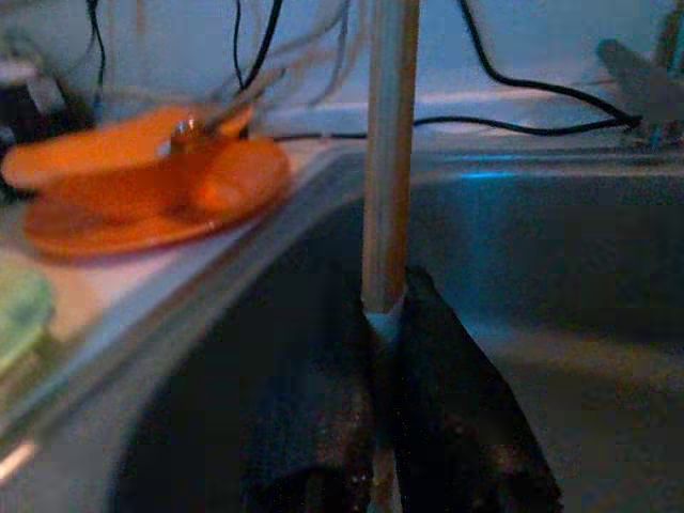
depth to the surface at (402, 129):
2.8 inches
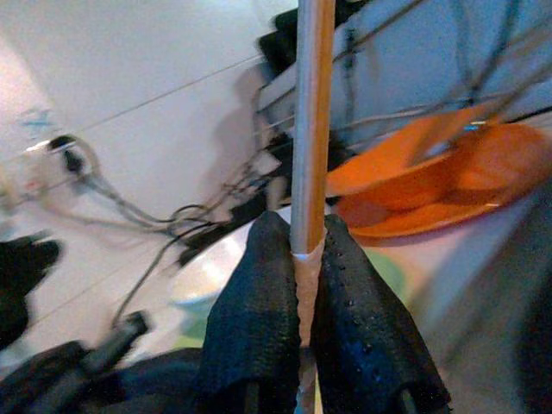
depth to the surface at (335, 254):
2.8 inches
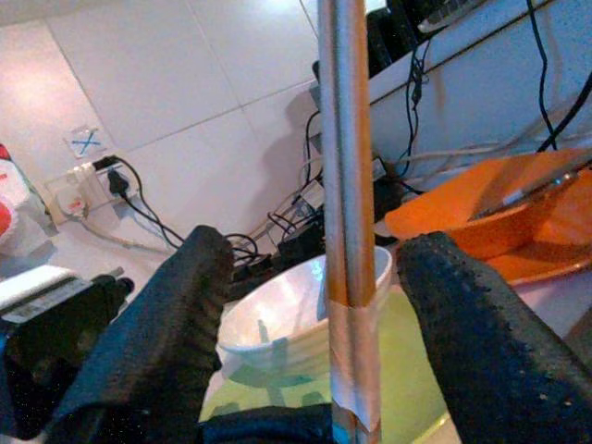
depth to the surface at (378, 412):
3.7 inches
